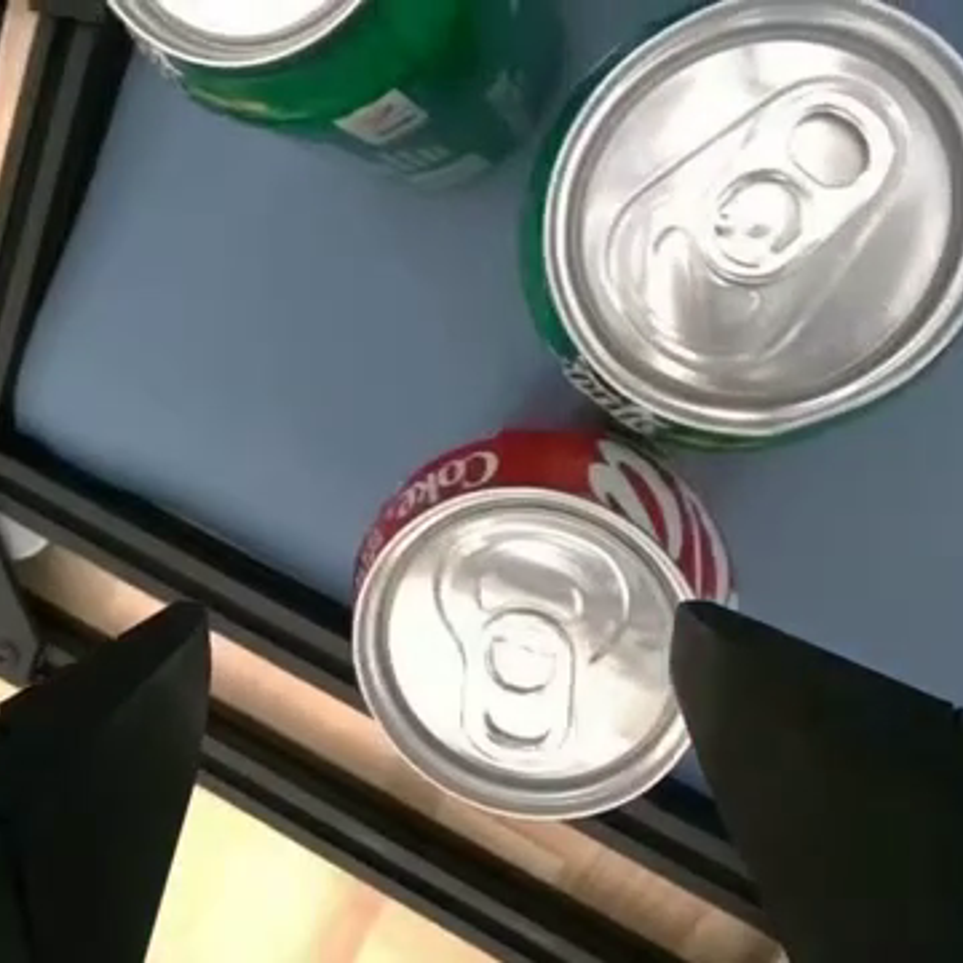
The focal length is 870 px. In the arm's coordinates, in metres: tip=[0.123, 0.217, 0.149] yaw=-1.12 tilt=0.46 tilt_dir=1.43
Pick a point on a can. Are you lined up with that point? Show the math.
Can: at (766, 212)
Going straight down, the gripper lands at: (489, 602)
Gap right in the picture ≈ 0.038 m
Gap up in the picture ≈ 0.057 m
Picture right, in the arm's axes = (cos(yaw), sin(yaw)) = (cos(-1.12), sin(-1.12)) = (0.436, -0.900)
Picture up, in the arm's axes = (-sin(yaw), cos(yaw)) = (0.900, 0.436)
Move = gap right × picture right + gap up × picture up = 0.038 × (0.436, -0.900) + 0.057 × (0.900, 0.436) = (0.068, -0.009) m
Goal = tip + move = (0.123, 0.217) + (0.068, -0.009) = (0.191, 0.208) m
Length of the move = √(0.068² + (-0.009)²) = 0.069 m
Lined up (within 0.02 m)? 0.069 ≥ 0.02, so no
